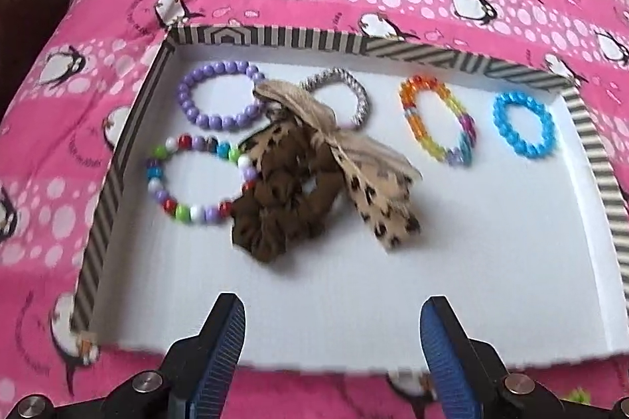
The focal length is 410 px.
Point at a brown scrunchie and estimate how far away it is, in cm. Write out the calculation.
Pixel: (275, 213)
Endpoints: (256, 180), (326, 216)
Span in pixels = √((326 - 256)² + (216 - 180)²) = 79 px
Real span ≈ 4.5 cm
Depth = focal length · real span / span in pixels = 410 · 4.5 / 79 = 23.4 cm
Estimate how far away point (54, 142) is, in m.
0.242
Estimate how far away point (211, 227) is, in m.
0.233
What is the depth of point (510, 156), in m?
0.286
